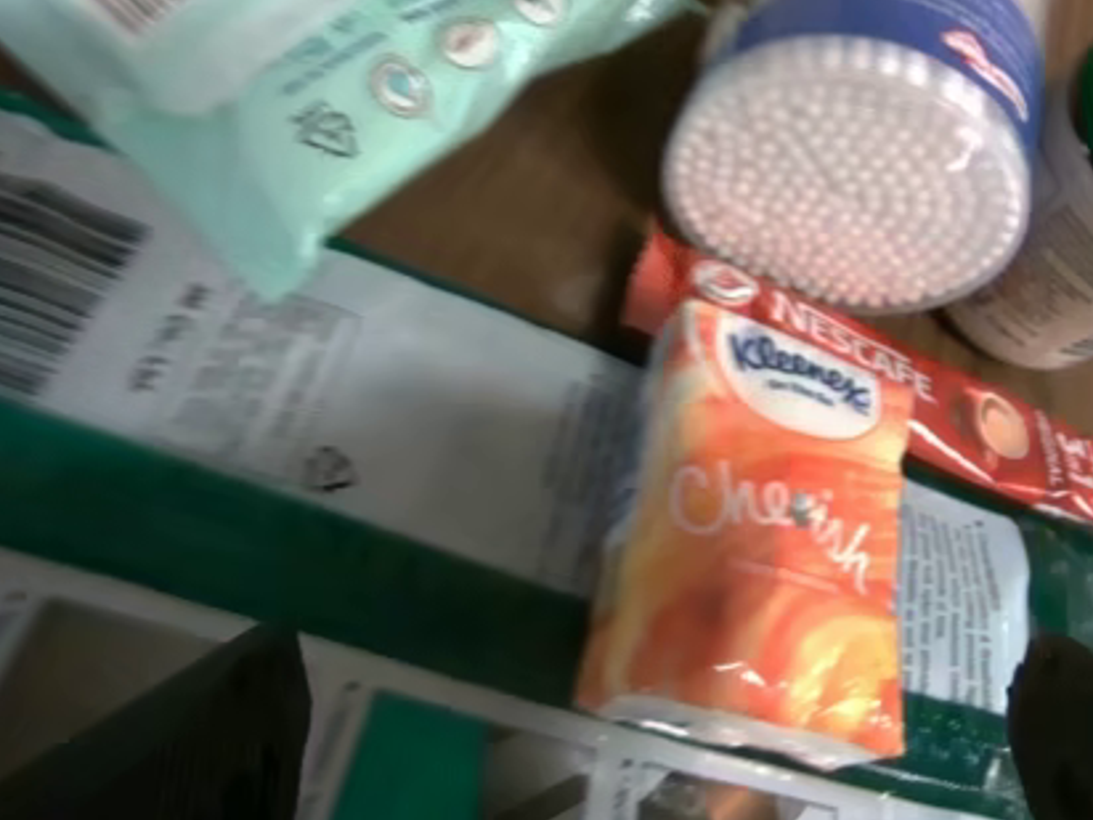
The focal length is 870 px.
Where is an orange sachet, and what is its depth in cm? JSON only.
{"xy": [744, 648], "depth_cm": 13.3}
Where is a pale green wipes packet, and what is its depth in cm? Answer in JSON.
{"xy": [287, 38], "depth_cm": 16.1}
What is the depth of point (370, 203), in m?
0.164
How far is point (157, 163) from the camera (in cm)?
15.3
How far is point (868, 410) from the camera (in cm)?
16.2
